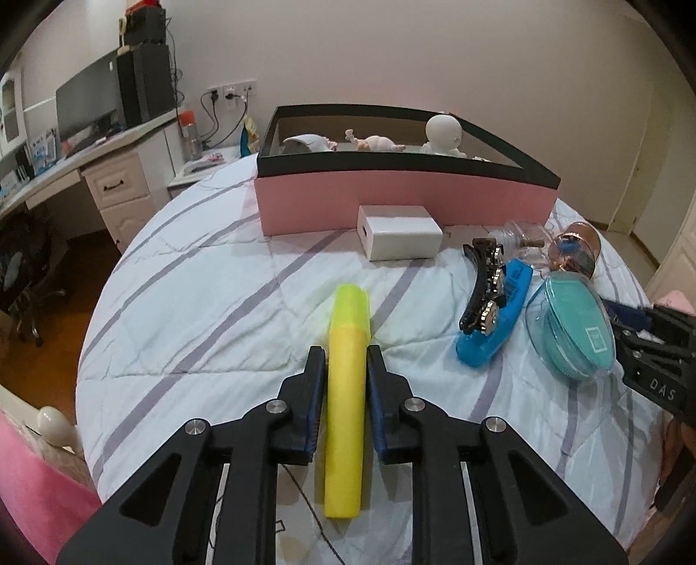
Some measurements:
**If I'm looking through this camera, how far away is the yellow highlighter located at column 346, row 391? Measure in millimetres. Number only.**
92

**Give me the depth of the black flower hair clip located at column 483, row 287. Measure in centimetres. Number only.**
12.5

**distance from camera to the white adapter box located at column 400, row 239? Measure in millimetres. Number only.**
161

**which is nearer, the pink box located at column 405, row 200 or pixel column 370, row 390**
pixel column 370, row 390

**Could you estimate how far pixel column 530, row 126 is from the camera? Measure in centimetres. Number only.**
117.8

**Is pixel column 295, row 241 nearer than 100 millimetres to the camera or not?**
Nope

